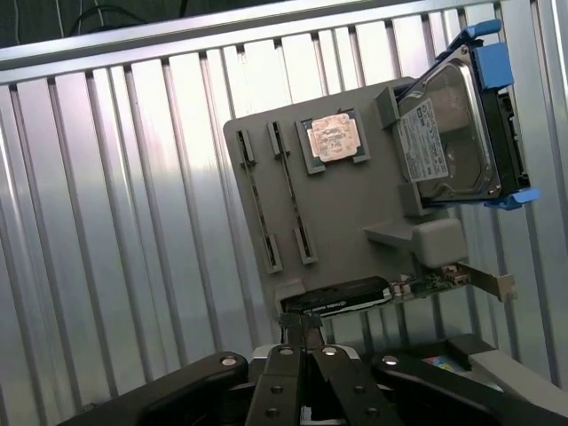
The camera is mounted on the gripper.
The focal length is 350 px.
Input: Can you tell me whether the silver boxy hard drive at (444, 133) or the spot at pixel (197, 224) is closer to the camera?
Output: The silver boxy hard drive at (444, 133).
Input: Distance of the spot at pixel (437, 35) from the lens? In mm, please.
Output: Approximately 371mm.
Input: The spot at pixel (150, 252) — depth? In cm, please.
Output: Approximately 36.6cm.
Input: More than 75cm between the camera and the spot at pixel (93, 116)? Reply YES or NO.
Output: NO.
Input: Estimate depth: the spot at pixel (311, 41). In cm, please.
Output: Approximately 37.0cm.
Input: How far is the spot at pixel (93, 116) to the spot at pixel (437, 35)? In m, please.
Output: Approximately 0.376m.
